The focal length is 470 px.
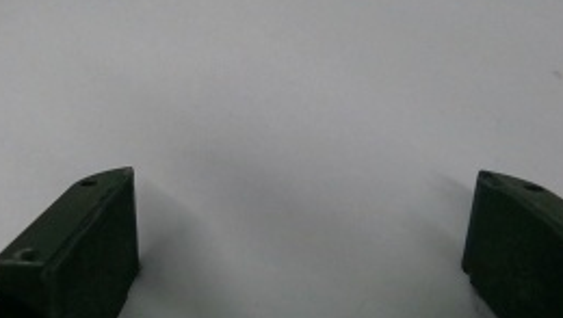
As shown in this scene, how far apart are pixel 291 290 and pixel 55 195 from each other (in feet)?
0.195

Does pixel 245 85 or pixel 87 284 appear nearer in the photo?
pixel 87 284

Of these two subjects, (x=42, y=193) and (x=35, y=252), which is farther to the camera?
(x=42, y=193)

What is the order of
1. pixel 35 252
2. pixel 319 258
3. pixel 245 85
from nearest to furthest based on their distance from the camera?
pixel 35 252, pixel 319 258, pixel 245 85

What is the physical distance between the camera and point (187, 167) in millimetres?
115

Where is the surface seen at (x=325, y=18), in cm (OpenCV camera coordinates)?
(1.3, -4.2, 14.2)

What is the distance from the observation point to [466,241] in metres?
0.104

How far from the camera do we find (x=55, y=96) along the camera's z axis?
0.123 meters

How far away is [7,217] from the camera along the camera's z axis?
106 millimetres

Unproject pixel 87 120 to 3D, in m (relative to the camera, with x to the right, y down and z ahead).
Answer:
(-0.051, -0.010, 0.120)

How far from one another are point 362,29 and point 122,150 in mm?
77

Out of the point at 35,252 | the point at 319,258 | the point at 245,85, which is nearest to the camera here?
the point at 35,252

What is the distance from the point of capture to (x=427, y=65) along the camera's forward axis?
0.134 metres

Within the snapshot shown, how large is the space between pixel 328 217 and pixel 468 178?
37mm

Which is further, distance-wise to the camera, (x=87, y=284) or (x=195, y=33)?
(x=195, y=33)

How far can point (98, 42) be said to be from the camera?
0.134m

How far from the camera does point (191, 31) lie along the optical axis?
137 millimetres

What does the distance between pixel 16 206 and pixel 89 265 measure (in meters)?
0.052

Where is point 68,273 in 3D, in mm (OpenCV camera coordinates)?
(-29, 15, 61)

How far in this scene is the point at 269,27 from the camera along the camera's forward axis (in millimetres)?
139

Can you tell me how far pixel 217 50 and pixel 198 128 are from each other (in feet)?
0.088

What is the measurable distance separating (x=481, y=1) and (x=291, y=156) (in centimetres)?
8.3

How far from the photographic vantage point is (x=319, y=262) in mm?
105
